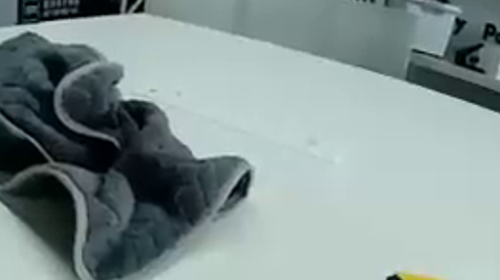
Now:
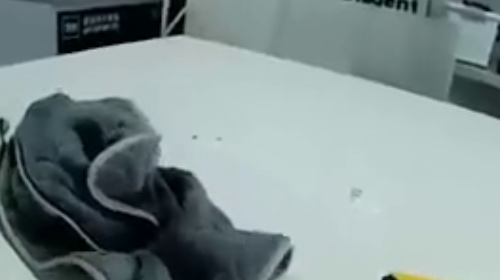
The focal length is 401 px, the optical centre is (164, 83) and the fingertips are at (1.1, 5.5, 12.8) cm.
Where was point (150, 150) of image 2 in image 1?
[113, 79]
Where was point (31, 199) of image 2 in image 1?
out of view
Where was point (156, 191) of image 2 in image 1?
[119, 119]
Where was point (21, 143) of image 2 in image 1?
out of view
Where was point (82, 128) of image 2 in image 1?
[49, 60]
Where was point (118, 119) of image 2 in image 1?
[83, 57]
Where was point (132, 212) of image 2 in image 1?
[95, 135]
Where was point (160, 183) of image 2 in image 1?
[122, 113]
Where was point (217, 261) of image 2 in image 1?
[180, 175]
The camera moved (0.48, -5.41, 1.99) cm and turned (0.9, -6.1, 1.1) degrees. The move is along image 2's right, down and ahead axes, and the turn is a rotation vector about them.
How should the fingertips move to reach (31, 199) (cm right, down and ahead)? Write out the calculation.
Match in image 1: out of view, so can't triangulate
Estimated depth ≈ 30.7 cm
Right of the camera ≈ -10.9 cm
Down from the camera ≈ 9.5 cm
Offset = (right, down, depth) - fingertips = (-10.9, 9.5, 30.7) - (1.1, 5.5, 12.8) = (-12.0, 4.0, 17.9) cm
Between the fingers? no
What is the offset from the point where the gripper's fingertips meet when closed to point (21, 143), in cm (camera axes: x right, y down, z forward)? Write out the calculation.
Match in image 1: out of view, so can't triangulate
Estimated depth ≈ 35.0 cm
Right of the camera ≈ -13.1 cm
Down from the camera ≈ 5.5 cm
Offset = (right, down, depth) - fingertips = (-13.1, 5.5, 35.0) - (1.1, 5.5, 12.8) = (-14.2, 0.0, 22.2) cm
Between the fingers? no
